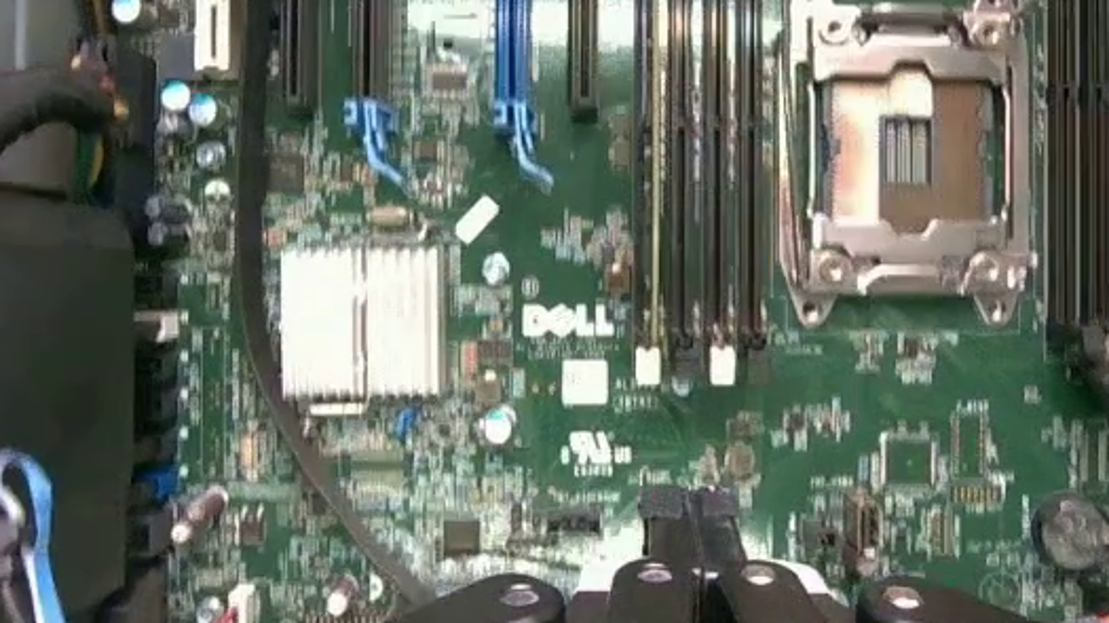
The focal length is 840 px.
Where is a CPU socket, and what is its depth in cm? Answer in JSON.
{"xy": [903, 112], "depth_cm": 24.7}
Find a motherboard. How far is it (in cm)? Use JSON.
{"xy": [683, 174], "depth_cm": 24.4}
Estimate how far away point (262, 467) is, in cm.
24.1
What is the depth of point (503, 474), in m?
0.243
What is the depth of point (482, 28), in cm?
24.5
